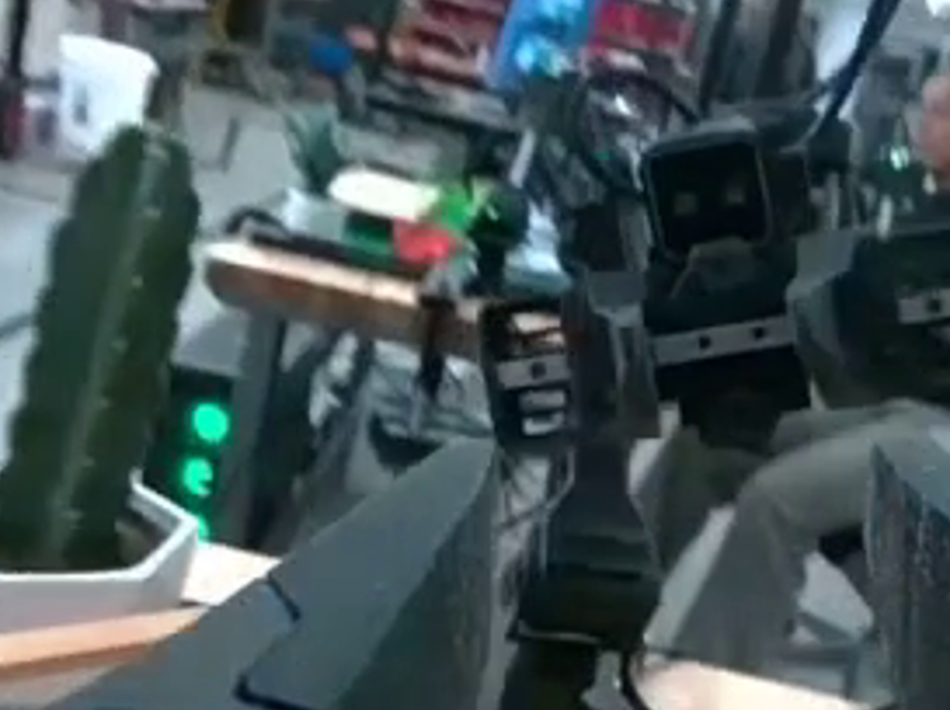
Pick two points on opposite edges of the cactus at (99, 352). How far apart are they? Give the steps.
True size ~ 6.3 cm
Edges: (35, 338), (164, 367)
Size in pixels = sqrt((164 - 35)**2 + (367 - 338)**2) = 132 px
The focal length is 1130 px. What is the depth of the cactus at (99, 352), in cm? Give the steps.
Depth = focal length * true size / size in pixels = 1130 * 6.3 / 132 = 53.9 cm
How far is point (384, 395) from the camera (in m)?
3.018
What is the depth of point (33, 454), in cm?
56.6
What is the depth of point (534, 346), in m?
0.437
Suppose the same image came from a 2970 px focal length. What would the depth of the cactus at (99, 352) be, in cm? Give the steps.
Depth = focal length * true size / size in pixels = 2970 * 6.3 / 132 = 141.8 cm
